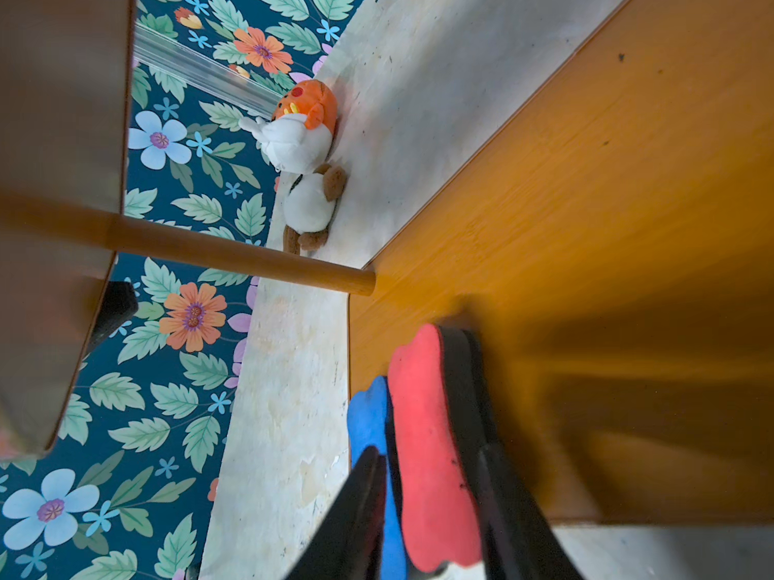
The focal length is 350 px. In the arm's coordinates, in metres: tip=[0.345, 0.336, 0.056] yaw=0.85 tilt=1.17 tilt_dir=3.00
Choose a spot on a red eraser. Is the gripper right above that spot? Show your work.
Red eraser: at (441, 534)
Going straight down, the gripper lands at: (464, 460)
Offset right in the image ~ -0.011 m
Offset up in the image ~ -0.019 m
Image right, in the arm's axes = (cos(yaw), sin(yaw)) = (cos(0.85), sin(0.85)) = (0.660, 0.751)
Image up, in the arm's axes = (-sin(yaw), cos(yaw)) = (-0.751, 0.660)
Move = offset right * image right + offset up * image up = -0.011 * (0.660, 0.751) + (-0.019) * (-0.751, 0.660) = (0.007, -0.021) m
Goal = tip + move = (0.345, 0.336) + (0.007, -0.021) = (0.352, 0.315) m
Distance to move = sqrt(0.007**2 + (-0.021)**2) = 0.022 m
Lined up (within 0.02 m)? 0.022 >= 0.02, so no
